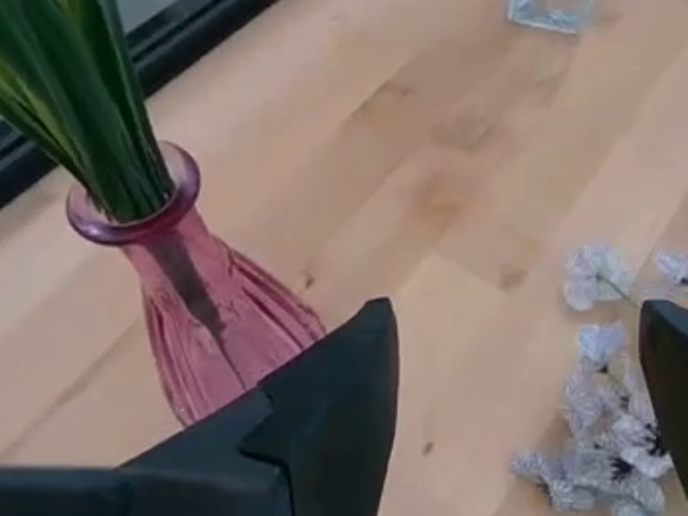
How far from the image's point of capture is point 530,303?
0.301 metres

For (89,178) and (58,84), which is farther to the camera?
(89,178)

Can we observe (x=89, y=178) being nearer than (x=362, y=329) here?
No

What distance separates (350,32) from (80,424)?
277 mm

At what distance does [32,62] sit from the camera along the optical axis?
0.140 m

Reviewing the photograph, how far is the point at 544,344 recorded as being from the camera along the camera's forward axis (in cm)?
28.9

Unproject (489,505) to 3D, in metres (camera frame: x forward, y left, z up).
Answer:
(0.257, -0.059, -0.100)

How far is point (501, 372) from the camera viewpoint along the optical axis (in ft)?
0.936

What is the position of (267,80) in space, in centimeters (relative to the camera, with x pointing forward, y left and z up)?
(40.9, 4.6, 11.1)

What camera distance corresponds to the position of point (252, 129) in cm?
38.7

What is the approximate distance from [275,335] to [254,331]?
0.010 m

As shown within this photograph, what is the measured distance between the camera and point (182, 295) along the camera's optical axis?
209 millimetres

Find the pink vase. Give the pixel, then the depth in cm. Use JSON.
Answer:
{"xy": [186, 293], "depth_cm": 20.8}

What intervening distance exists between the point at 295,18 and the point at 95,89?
312mm

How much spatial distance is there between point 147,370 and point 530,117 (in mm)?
244

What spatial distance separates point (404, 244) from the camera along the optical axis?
0.330 metres

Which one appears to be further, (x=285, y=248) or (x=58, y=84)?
(x=285, y=248)

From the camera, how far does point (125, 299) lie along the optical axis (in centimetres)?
33.7
